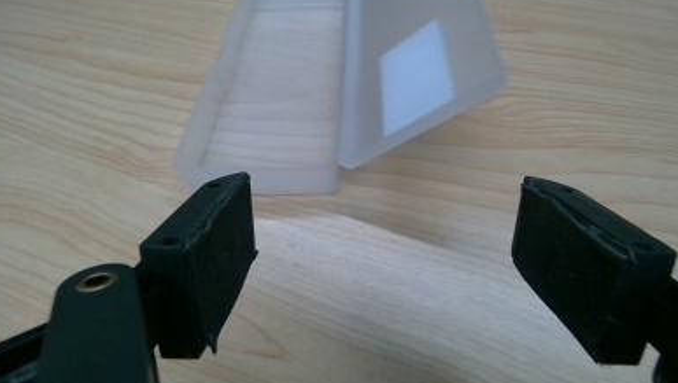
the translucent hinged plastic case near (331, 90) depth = 217 mm
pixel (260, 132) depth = 201 mm
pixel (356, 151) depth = 164 mm
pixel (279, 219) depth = 169 mm
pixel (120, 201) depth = 180 mm
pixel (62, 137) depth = 208 mm
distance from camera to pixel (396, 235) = 160 mm
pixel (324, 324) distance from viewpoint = 141 mm
